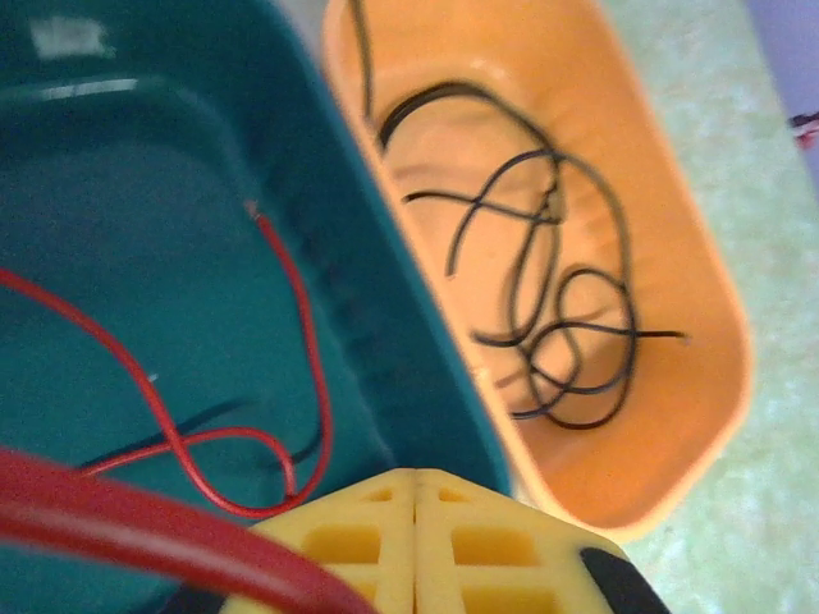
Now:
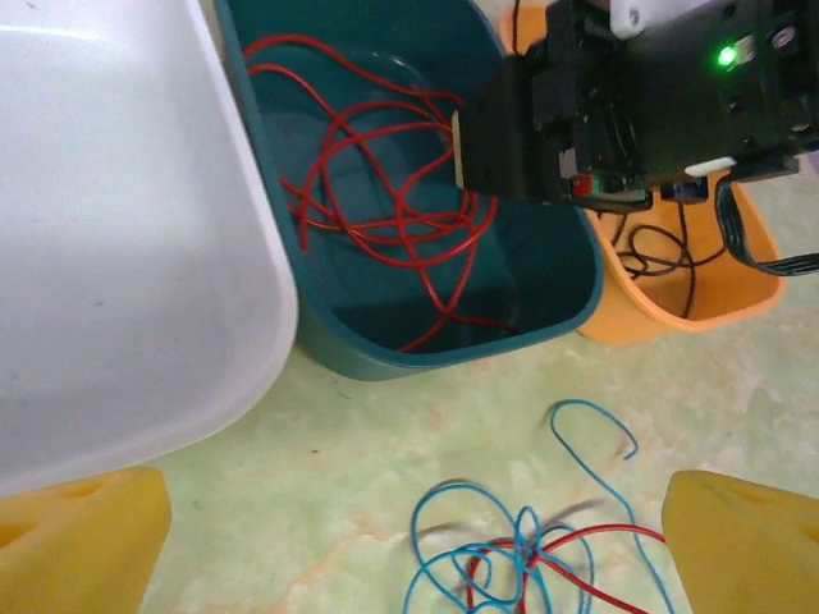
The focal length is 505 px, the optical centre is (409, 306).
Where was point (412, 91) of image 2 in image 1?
[200, 143]
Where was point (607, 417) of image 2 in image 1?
hidden
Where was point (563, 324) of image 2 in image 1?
out of view
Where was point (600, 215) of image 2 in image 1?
[517, 278]
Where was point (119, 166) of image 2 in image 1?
out of view
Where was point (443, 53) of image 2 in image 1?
[236, 78]
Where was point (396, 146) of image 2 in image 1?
[181, 265]
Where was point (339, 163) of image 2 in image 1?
[75, 337]
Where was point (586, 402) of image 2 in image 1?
hidden
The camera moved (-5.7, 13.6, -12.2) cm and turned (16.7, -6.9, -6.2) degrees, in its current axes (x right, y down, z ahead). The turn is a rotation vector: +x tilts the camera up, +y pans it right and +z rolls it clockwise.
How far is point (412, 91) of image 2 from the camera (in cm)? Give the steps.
Match in image 1: (200, 143)
Lens distortion: small
Corrected for the turn = (200, 143) rotated by (-16.7, 6.9, 6.2) degrees = (286, 282)
Disparity in y = 282 − 91 = 191 px
Pixels from centre = 282 − 306 = -24 px
Depth = (focal length × move down − pixels from centre × move ahead) ÷ disparity = (505 × 13.6 − (-24) × (-12.2)) ÷ 191 = (6868 − 292.8) ÷ 191 = 6575.2 ÷ 191 = 34.4 cm
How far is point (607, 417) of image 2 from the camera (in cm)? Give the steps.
Match in image 1: hidden, so can't triangulate
Estimated depth ≈ 30.7 cm
